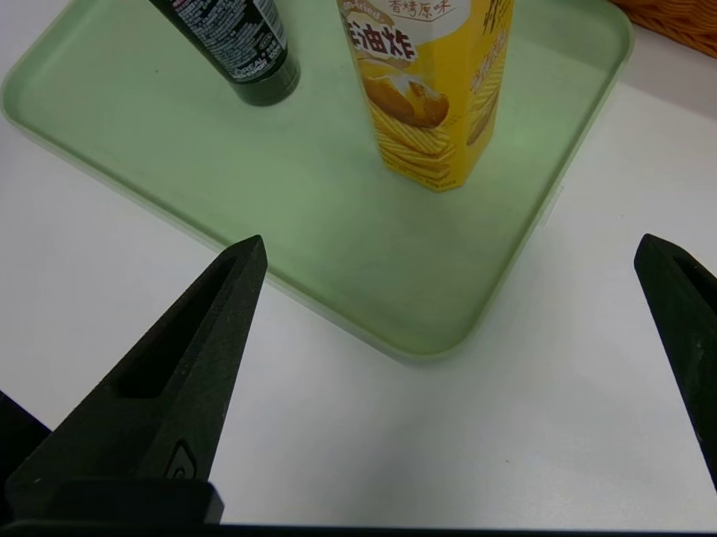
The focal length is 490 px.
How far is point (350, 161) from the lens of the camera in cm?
31.7

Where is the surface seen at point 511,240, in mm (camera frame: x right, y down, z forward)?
(92, -17, 283)

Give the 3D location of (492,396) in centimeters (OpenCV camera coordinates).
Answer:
(7.4, 7.1, 26.1)

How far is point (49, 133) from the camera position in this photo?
1.212 ft

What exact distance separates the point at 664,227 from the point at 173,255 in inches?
11.95

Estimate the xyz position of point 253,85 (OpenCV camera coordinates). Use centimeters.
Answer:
(-6.7, -11.8, 32.1)

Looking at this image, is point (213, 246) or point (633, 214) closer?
point (633, 214)

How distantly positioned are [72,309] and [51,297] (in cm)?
1.8

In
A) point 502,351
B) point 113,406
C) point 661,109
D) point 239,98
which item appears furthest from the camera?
point 239,98

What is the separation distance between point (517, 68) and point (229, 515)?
324 millimetres

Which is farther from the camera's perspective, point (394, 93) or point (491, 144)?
point (491, 144)

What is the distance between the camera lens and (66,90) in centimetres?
37.8

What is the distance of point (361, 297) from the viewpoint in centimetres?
29.0

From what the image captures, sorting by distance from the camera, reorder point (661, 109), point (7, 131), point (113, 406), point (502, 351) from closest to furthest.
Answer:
1. point (113, 406)
2. point (502, 351)
3. point (661, 109)
4. point (7, 131)

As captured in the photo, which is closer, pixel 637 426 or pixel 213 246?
pixel 637 426

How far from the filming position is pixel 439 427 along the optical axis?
26.2 centimetres

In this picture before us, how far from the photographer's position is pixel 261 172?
327 mm

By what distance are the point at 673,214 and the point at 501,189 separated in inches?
4.04

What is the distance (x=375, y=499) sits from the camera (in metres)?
0.258

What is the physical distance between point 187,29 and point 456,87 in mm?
159

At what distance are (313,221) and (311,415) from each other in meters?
0.117

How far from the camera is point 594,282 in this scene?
0.878 ft

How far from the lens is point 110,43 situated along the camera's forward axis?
38.4 centimetres
